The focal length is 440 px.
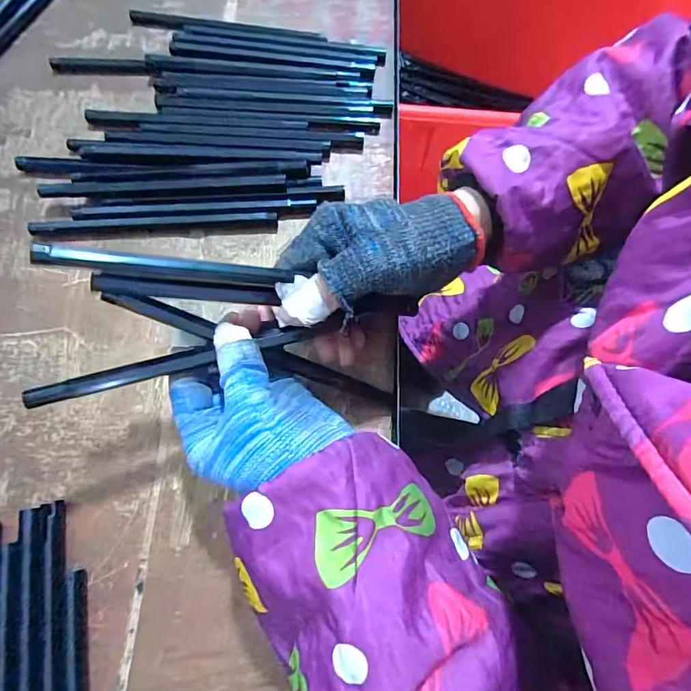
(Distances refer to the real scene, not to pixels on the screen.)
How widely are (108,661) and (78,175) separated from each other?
1.120 ft

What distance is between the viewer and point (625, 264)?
0.670 ft

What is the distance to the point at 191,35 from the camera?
0.405 metres

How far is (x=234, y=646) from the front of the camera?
0.258 m

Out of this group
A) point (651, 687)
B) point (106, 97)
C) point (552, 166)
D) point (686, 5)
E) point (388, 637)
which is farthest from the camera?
point (686, 5)

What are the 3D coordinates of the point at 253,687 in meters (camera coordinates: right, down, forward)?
(-0.052, 0.195, 0.253)

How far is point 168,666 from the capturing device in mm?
255

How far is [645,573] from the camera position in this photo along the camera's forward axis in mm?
151

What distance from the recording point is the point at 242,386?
220 mm

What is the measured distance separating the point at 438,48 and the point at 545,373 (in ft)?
3.511

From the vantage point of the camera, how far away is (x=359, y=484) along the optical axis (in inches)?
7.94

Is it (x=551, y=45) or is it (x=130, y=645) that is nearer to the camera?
(x=130, y=645)

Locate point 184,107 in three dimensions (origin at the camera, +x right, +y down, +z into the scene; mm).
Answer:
(-137, -203, 377)

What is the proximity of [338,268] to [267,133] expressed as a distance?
20.1 centimetres

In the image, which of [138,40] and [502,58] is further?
[502,58]

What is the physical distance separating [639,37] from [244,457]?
34.3cm

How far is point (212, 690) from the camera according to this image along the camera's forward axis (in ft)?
0.822

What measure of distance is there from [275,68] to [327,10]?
0.105m

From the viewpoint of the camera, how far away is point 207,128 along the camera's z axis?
1.221 feet

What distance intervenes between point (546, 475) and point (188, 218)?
12.60 inches

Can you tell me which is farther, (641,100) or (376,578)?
(641,100)

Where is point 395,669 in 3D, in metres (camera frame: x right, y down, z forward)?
(0.020, 0.132, 0.180)

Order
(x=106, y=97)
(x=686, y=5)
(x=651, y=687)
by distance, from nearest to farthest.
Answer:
(x=651, y=687) < (x=106, y=97) < (x=686, y=5)
